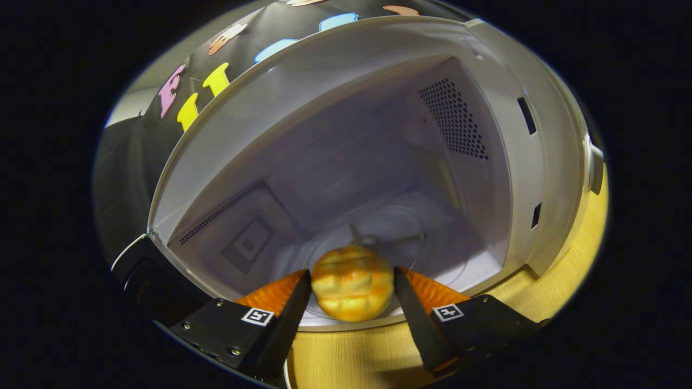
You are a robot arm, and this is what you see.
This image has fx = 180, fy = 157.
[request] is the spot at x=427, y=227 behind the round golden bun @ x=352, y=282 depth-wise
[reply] yes
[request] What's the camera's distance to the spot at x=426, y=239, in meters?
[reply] 0.190 meters from the camera.
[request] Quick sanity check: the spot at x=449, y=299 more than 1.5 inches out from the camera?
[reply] yes
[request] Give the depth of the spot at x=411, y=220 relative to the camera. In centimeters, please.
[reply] Maybe 23.1 centimeters.
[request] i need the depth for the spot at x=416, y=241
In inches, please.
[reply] About 7.7 inches from the camera.
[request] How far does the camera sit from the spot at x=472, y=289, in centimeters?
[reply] Depth: 11.0 centimeters.
